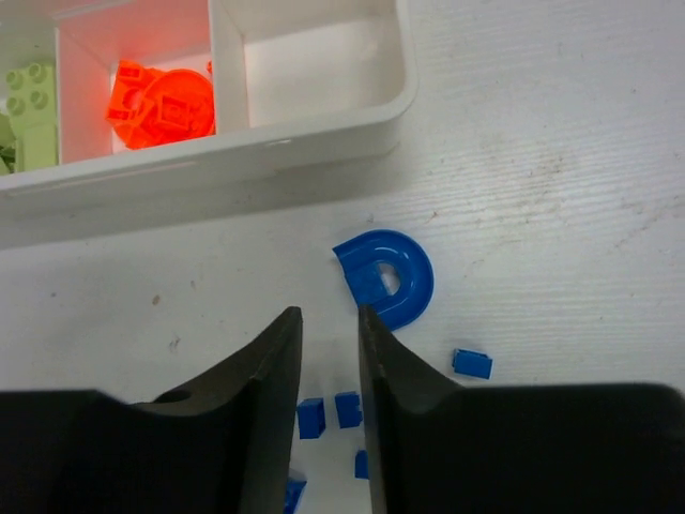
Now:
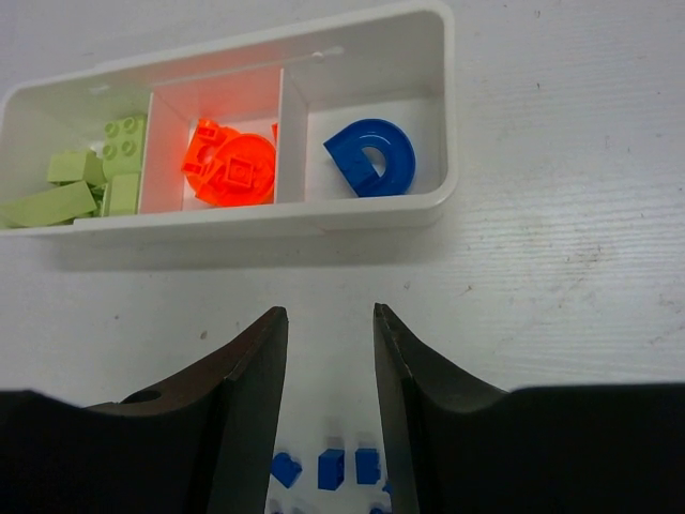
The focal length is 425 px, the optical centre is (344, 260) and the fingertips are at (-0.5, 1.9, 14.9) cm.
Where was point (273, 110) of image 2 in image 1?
[204, 45]
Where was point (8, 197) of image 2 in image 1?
out of view
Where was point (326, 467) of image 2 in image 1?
[306, 416]
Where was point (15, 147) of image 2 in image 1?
out of view
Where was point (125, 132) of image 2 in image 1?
[32, 81]
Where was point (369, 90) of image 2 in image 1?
[309, 13]
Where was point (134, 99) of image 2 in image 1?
[37, 40]
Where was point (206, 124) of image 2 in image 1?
[128, 65]
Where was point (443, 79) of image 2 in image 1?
out of view
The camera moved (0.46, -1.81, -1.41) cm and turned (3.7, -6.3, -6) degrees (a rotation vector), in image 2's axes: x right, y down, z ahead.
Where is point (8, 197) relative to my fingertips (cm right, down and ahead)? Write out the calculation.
Same point in image 1: out of view, so can't triangulate
Estimated depth ≈ 25.9 cm
Right of the camera ≈ -20.9 cm
Down from the camera ≈ -3.9 cm
From the fingertips = (right, down, depth) − fingertips = (-20.9, -3.9, 25.9) − (-0.5, 1.9, 14.9) = (-20.4, -5.8, 11.0) cm
Between the fingers? no
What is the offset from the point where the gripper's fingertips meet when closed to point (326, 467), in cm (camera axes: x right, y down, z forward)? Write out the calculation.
Same point in image 1: (306, 416)
Lens distortion: small
With the camera's turn undone = (306, 416) rotated by (-3.7, 6.3, 6) degrees = (335, 444)
Shift in y = 444 − 467 = -23 px
Pixels from centre = 444 − 260 = 184 px
Depth = (focal length × move down − pixels from centre × move ahead) / shift = (425 × (-1.81) − 184 × (-1.41)) / (-23) = (-769.25 − (-259.44)) / (-23) = -509.81 / (-23) = 22.2 cm
Right of the camera = (x − centre x) × depth / focal length = (326 − 344) × 22.2 / 425 = -0.9 cm
Down from the camera = (y − centre y) × depth / focal length = (467 − 260) × 22.2 / 425 = 10.8 cm
From the fingertips = (right, down, depth) − fingertips = (-0.9, 10.8, 22.2) − (-0.5, 1.9, 14.9) = (-0.4, 8.9, 7.3) cm
Between the fingers? no
